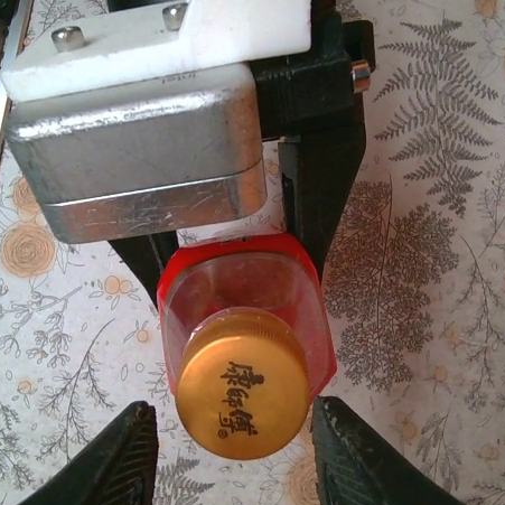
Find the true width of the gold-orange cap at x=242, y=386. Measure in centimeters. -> 2.8
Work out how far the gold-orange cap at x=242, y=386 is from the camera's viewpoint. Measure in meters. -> 0.093
